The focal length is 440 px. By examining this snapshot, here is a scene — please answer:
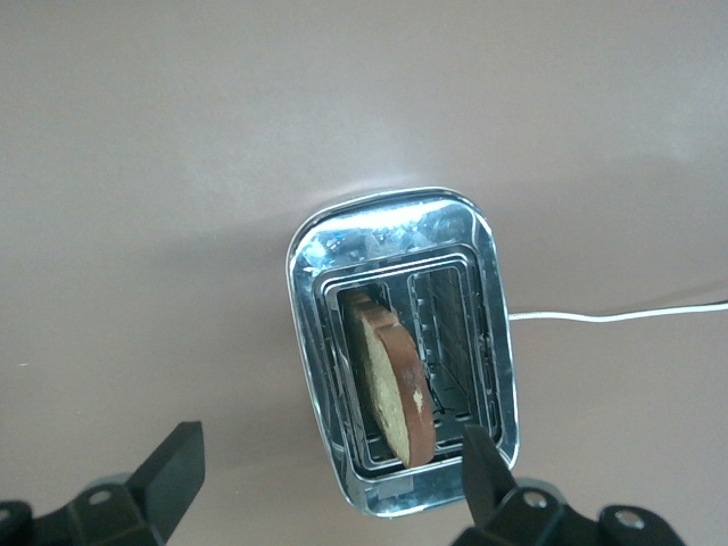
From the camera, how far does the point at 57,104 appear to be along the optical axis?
437mm

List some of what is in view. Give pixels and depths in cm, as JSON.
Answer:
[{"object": "toaster", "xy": [313, 330], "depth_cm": 31.5}]

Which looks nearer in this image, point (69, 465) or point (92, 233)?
point (92, 233)

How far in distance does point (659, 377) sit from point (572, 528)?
0.56 m

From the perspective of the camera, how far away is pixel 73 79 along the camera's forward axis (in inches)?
17.09

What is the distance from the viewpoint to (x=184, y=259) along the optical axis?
1.558 feet

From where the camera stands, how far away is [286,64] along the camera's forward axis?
44.9 centimetres

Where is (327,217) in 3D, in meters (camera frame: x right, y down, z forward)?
(-0.028, -0.039, 0.305)

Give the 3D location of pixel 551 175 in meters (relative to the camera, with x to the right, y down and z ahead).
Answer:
(0.208, -0.112, 0.495)

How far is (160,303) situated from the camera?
481 millimetres

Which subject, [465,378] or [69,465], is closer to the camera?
[465,378]

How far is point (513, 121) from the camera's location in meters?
0.48

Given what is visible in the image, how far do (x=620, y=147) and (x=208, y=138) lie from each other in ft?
1.49

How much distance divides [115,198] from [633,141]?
1.878 feet

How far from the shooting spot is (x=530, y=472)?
563 mm

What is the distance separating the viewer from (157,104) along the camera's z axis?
1.460 ft

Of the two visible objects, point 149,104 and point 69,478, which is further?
point 69,478

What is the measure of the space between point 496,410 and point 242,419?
1.004 ft
